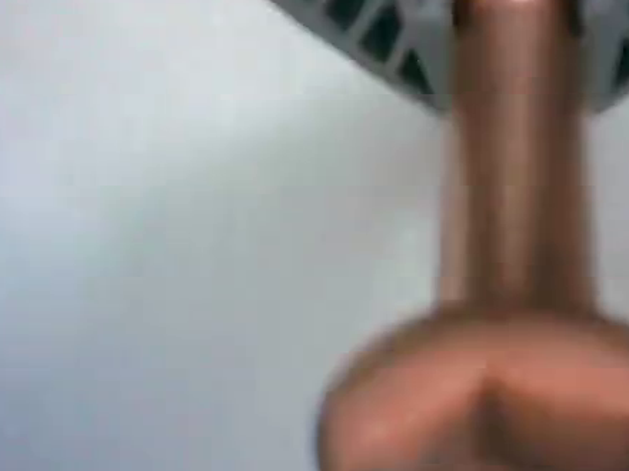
Operator: 30 centimetres: is the surface at <193, 106> farther than that from the camera? Yes or no?
Robot: no
Operator: Give the depth of the surface at <86, 72> relative to the camera.
Robot: It's roughly 12.8 centimetres from the lens.
Operator: Give the depth of the surface at <388, 227> relative to the camera.
Robot: It's roughly 13.7 centimetres from the lens.
Operator: The surface at <207, 39>: less than 5 centimetres from camera? Yes or no?
Robot: no
Operator: Report the depth value at the surface at <210, 90>.
Robot: It's roughly 12.4 centimetres from the lens.
